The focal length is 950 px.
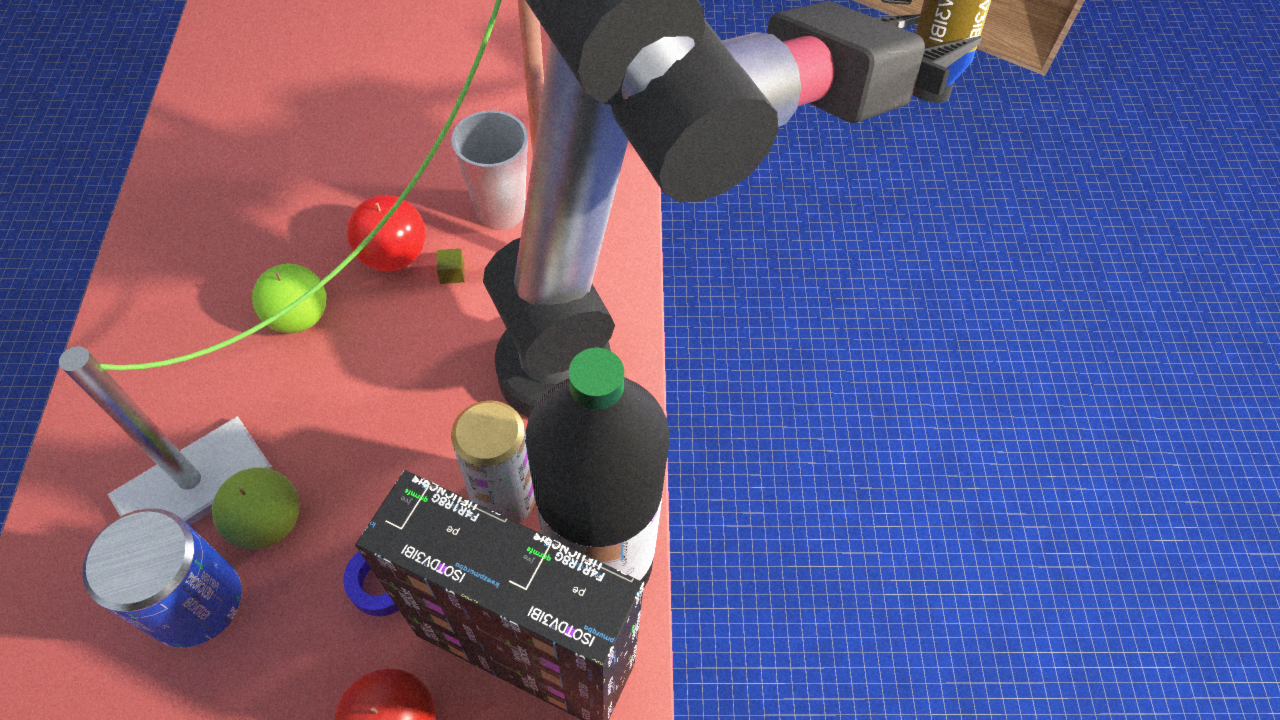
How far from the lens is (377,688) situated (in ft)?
2.17

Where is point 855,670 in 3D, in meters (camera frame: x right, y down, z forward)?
(0.331, 0.477, 1.452)

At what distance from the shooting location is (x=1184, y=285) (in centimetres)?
184.4

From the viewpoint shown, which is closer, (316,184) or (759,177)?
(316,184)

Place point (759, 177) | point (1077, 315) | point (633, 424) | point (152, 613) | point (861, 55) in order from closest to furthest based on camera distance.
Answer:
point (633, 424) → point (861, 55) → point (152, 613) → point (1077, 315) → point (759, 177)

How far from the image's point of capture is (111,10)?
2138 millimetres

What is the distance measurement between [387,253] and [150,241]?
0.25 metres

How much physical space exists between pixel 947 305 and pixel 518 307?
1271 millimetres

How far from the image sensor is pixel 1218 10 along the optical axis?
2.26 m

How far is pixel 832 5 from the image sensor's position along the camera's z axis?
65.7 centimetres

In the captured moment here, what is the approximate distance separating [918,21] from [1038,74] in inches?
63.57

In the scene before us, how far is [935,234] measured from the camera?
1.89 metres

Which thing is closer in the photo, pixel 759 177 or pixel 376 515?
pixel 376 515

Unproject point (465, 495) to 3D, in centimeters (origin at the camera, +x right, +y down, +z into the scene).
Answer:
(-14.8, 11.5, 80.1)

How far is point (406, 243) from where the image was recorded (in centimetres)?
87.4

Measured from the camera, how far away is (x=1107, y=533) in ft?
5.18

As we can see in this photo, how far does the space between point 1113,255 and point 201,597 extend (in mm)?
1773
